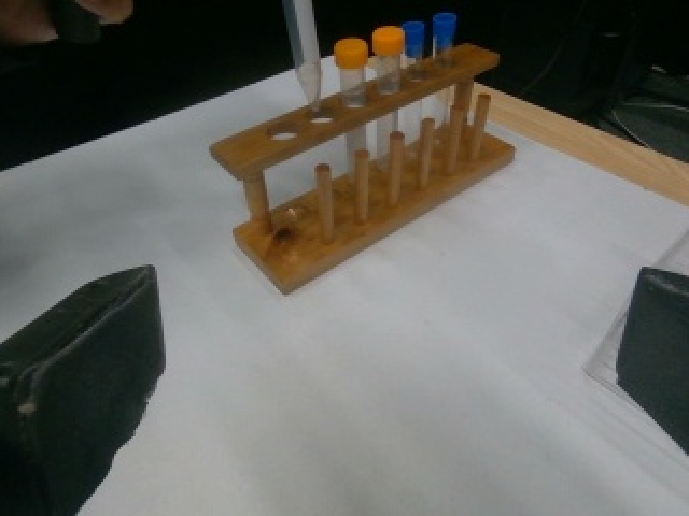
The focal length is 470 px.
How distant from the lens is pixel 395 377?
0.26 meters

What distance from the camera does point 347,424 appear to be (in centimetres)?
24.4

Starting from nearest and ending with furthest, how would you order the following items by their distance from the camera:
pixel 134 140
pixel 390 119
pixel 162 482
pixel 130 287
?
pixel 130 287, pixel 162 482, pixel 390 119, pixel 134 140

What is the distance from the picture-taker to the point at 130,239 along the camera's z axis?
0.36m

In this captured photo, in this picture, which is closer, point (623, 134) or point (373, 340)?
point (373, 340)

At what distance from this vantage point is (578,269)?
12.43 inches

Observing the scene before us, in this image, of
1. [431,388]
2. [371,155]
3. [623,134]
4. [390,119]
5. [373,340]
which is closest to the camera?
[431,388]

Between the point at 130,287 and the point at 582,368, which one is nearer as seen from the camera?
the point at 130,287

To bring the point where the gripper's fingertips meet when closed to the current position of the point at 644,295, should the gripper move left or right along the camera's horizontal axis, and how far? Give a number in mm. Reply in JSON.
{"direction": "right", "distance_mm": 45}

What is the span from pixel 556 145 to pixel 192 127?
1.207ft

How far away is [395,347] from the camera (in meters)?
0.28

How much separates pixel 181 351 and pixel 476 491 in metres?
0.18

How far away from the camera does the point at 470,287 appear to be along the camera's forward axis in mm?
309

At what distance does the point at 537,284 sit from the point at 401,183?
12.6 centimetres

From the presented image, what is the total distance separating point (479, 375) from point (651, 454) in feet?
0.28

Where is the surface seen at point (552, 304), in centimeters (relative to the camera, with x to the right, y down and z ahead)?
(13.1, 2.9, 29.6)

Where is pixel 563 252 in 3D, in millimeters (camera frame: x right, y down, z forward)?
(153, -4, 328)

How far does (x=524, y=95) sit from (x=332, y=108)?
142.1 centimetres

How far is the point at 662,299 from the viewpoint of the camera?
0.258 ft

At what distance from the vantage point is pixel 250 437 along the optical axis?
0.789 feet

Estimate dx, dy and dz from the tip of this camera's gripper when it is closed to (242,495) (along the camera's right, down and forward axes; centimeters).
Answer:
(-5.6, 10.6, 10.8)

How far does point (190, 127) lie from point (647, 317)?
474mm

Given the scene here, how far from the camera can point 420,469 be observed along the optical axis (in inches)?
8.88

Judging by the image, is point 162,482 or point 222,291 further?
point 222,291

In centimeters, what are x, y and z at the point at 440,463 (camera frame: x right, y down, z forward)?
(4.7, 10.0, 22.7)

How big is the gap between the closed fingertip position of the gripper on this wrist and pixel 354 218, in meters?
0.23

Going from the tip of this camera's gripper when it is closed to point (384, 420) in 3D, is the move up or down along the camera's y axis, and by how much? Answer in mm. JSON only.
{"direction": "down", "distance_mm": 79}
